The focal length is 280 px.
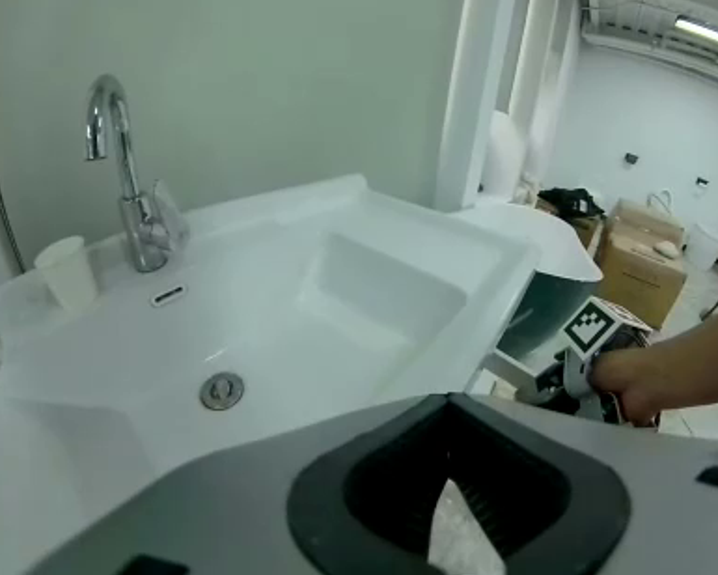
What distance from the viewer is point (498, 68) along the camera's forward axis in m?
1.032

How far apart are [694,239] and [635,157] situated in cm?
142.3

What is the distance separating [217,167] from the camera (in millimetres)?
617

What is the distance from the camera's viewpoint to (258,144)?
66.0 cm

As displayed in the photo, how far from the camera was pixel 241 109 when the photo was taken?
58.8 centimetres

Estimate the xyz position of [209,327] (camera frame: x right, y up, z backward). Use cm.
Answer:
(-23.5, -6.5, -44.7)

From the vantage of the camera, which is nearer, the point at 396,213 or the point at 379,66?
the point at 396,213

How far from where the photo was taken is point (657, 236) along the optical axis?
127.8 cm

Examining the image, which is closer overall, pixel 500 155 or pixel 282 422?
pixel 282 422

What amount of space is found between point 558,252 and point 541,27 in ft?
6.200

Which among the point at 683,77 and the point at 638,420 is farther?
the point at 683,77

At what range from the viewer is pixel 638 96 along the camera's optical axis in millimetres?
1959

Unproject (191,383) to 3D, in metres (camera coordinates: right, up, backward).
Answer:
(-0.256, -0.145, -0.417)

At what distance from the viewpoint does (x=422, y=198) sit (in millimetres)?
1363

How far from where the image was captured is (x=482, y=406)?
9.4 centimetres

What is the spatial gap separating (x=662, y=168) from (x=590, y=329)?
14.694 feet

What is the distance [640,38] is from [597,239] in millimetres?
3359
